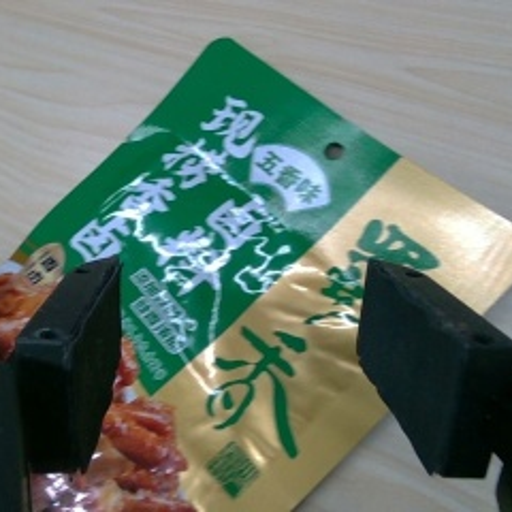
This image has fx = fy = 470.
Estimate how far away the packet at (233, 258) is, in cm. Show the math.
Real size ≈ 15.4 cm
Endpoints: (119, 147), (381, 402)
Apparent size = √((381 - 119)² + (402 - 147)²) = 366 px
Depth = focal length × real size / apparent size = 470 × 15.4 / 366 = 19.8 cm
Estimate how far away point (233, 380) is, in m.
0.17
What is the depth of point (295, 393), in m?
0.16
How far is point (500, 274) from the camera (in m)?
0.15
